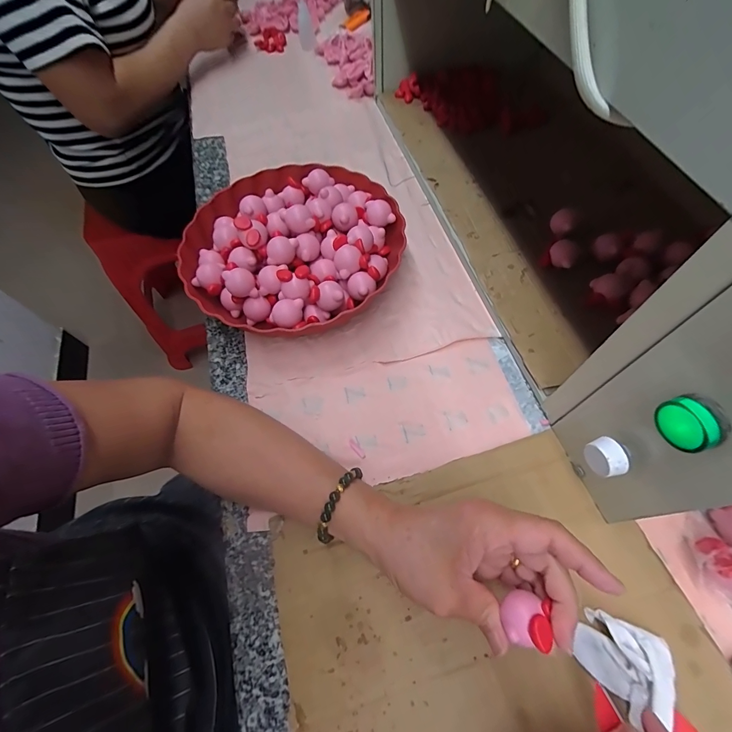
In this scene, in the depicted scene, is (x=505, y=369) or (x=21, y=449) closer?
(x=21, y=449)

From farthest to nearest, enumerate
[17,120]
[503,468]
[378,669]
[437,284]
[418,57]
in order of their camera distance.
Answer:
[17,120] → [418,57] → [437,284] → [503,468] → [378,669]

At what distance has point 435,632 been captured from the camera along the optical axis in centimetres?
26.7

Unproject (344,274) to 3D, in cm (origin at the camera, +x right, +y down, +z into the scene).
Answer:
(-2.2, -9.3, 37.0)

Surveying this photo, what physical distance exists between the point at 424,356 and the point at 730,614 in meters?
0.302

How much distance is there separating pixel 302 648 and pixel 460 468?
0.184 metres

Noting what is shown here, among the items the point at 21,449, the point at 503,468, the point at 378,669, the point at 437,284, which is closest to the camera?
the point at 21,449

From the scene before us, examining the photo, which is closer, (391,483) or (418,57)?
(391,483)

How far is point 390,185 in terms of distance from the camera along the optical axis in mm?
514

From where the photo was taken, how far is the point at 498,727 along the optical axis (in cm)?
24.0

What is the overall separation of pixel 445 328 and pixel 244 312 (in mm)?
217

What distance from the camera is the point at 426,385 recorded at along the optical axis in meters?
0.362

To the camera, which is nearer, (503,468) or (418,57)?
(503,468)

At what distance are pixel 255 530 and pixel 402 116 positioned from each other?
2.039ft

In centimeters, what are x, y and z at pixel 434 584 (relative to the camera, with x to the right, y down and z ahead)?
(4.2, 13.3, 22.1)

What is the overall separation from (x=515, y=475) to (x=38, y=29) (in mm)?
743

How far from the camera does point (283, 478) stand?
0.273 m

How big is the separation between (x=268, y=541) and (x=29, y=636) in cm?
15.7

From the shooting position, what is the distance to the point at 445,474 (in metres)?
0.318

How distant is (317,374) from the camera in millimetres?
374

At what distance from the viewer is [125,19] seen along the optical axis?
58.1 centimetres

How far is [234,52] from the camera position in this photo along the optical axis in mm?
757

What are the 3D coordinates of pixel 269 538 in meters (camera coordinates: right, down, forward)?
(-0.081, 0.146, 0.307)
